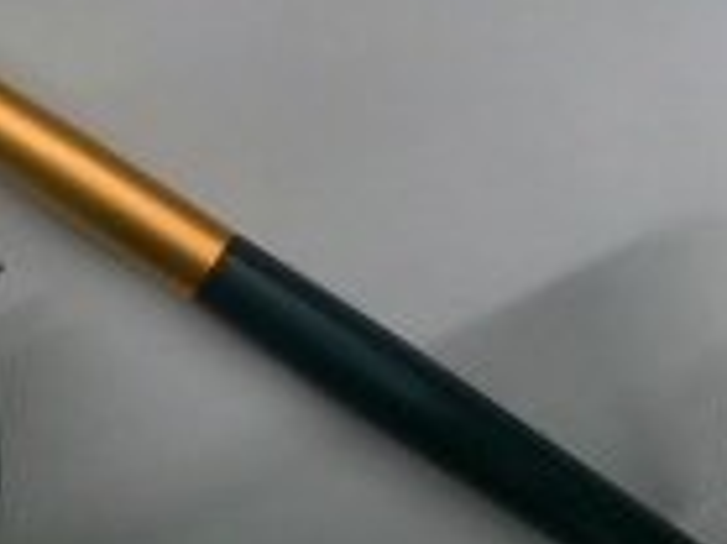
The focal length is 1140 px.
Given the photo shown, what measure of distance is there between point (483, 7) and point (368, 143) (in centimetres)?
1.8

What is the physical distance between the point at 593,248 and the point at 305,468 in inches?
1.40

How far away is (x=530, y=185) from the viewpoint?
4.47 inches

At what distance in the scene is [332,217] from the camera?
0.110 m

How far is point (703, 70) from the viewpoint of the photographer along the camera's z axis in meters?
0.118

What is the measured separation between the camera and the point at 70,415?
0.103 metres

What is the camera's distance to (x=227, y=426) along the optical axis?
10.6cm

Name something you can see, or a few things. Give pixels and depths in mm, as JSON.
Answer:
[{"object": "brush", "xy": [201, 253], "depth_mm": 102}]

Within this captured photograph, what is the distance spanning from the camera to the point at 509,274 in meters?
0.112

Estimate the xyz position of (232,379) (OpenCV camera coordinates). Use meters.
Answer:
(-0.013, 0.010, 0.106)

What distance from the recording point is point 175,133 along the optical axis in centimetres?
10.8

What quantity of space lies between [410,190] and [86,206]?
3.1 cm

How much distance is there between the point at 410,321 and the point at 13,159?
4.0 cm

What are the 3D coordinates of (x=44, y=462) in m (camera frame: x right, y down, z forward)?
(-0.029, 0.018, 0.102)

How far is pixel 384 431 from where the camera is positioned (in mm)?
107
